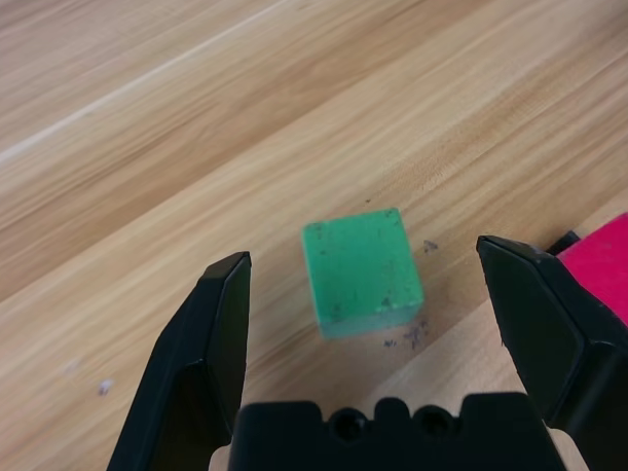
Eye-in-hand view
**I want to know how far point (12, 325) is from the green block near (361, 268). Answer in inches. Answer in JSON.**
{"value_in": 6.6}

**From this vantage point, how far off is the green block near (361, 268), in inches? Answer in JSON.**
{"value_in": 5.9}

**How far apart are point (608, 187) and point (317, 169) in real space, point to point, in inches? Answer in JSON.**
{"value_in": 5.8}

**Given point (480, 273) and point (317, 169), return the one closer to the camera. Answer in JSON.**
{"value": "point (480, 273)"}

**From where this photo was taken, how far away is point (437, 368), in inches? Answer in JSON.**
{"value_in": 6.8}

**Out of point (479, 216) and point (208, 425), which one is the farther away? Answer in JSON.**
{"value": "point (479, 216)"}

